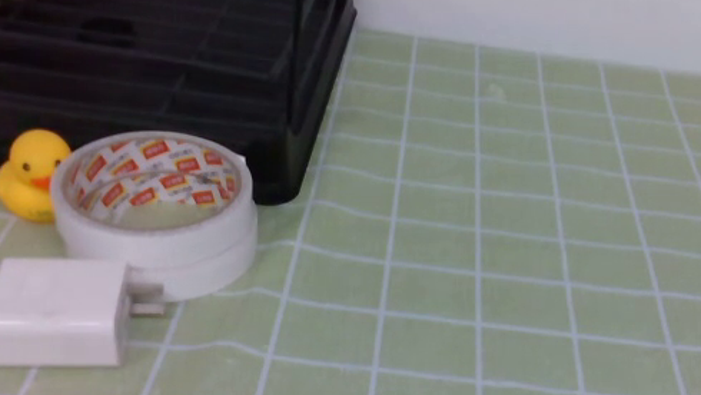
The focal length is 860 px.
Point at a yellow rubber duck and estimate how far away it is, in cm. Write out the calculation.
Location: (39, 150)
Edges: (20, 217), (42, 131)
Apparent size = √((42 - 20)² + (217 - 131)²) = 89 px
True size ≈ 4.5 cm
Distance = focal length · true size / apparent size = 860 · 4.5 / 89 = 43.5 cm
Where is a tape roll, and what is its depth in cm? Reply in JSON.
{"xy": [158, 201], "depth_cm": 46.0}
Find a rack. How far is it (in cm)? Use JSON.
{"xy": [153, 33], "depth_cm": 58.2}
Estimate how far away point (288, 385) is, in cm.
38.7
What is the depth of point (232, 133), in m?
0.468
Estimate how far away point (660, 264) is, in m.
0.492
